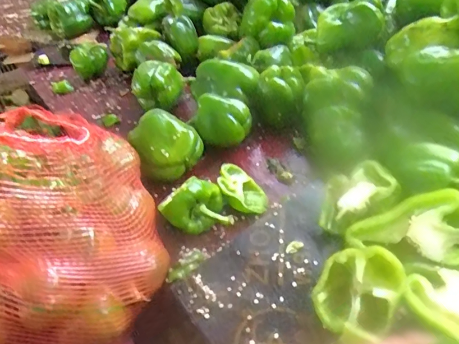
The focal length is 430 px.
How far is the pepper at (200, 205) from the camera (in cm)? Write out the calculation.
Opposite edges: (161, 214), (218, 187)
Actual size ≈ 7.5 cm
Size in pixels = sqrt((218 - 161)^2 + (214 - 187)^2) = 63 px
Distance = focal length * actual size / size in pixels = 430 * 7.5 / 63 = 51.2 cm
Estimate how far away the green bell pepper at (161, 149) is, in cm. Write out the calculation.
Opposite edges: (139, 119), (196, 163)
Actual size ≈ 9.8 cm
Size in pixels = sqrt((196 - 139)^2 + (163 - 119)^2) = 72 px
Distance = focal length * actual size / size in pixels = 430 * 9.8 / 72 = 58.5 cm
